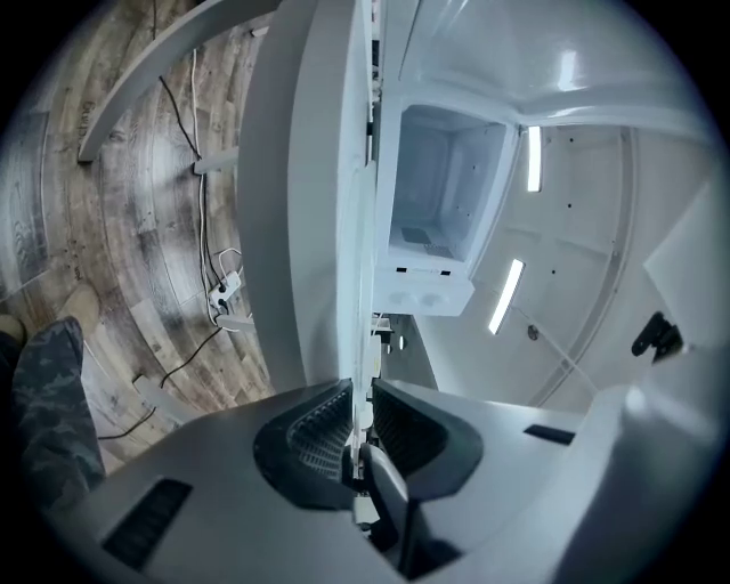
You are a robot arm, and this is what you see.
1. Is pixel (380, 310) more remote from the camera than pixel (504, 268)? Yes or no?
no
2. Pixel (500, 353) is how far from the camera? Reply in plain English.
Pixel (500, 353) appears at a camera distance of 268.2 cm.
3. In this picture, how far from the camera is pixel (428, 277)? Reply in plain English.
The distance from the camera to pixel (428, 277) is 37.0 cm.
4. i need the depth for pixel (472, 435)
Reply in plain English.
The distance from the camera to pixel (472, 435) comes out to 4.5 cm.
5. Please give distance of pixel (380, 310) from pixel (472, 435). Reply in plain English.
distance from pixel (380, 310) to pixel (472, 435) is roughly 37.2 cm
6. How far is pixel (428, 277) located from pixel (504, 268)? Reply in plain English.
The vector from pixel (428, 277) to pixel (504, 268) has a length of 380.5 cm.
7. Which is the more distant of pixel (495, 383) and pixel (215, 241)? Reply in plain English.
Of the two, pixel (495, 383) and pixel (215, 241), the farther is pixel (495, 383).
